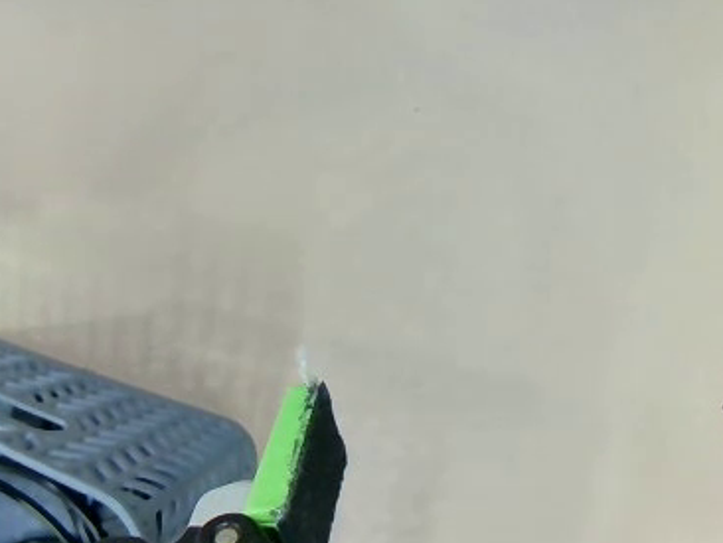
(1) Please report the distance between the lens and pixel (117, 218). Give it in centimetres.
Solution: 36.0
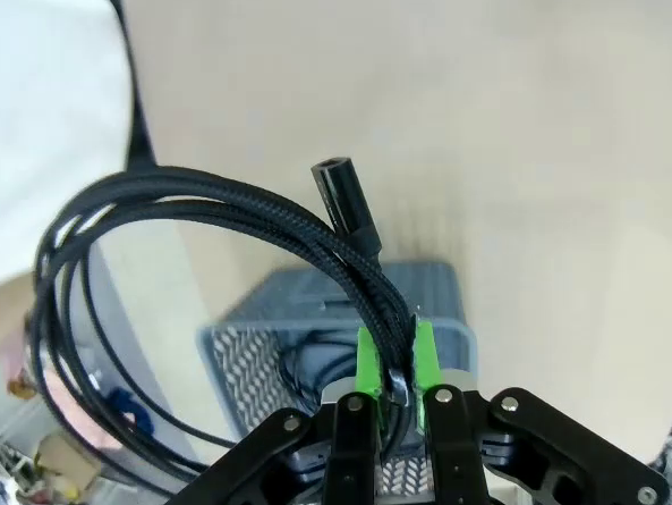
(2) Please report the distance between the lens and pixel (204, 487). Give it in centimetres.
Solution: 8.1
